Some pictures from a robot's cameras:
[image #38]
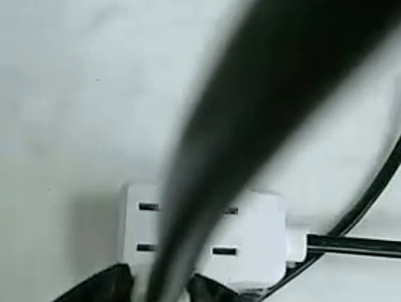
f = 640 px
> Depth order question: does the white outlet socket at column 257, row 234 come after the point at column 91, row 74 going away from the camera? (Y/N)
N
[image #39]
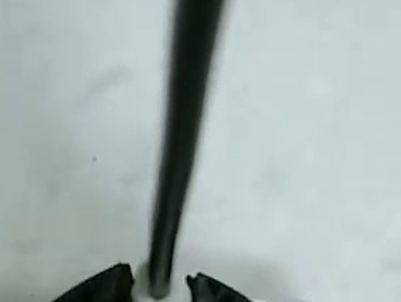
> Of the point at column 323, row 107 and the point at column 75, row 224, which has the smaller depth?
The point at column 75, row 224
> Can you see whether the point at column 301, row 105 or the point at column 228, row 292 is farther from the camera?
The point at column 301, row 105
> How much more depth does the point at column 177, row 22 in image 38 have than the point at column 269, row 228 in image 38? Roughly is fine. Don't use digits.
Six centimetres
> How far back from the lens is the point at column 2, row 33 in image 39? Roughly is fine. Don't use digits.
Twenty-one centimetres
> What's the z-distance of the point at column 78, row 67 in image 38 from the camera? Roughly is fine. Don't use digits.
Twenty-three centimetres
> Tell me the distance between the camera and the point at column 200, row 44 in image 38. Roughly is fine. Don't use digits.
Twenty-four centimetres
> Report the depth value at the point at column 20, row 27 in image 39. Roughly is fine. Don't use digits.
Twenty-one centimetres
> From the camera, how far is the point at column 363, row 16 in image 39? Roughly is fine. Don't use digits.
Twenty-three centimetres
